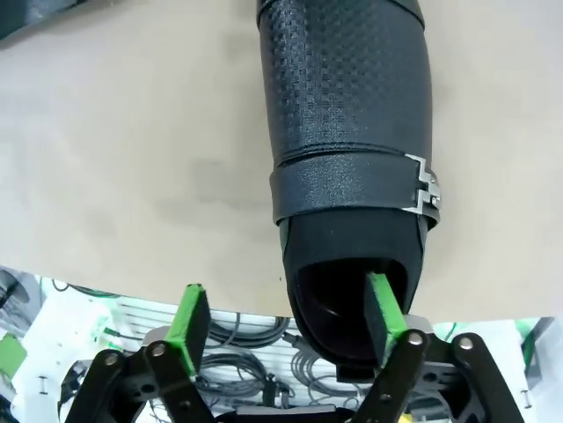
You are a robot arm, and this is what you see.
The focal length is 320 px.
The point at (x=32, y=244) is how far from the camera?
29.5 cm.

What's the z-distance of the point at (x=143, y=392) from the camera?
8.9 cm.

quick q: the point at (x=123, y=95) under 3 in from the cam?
No.

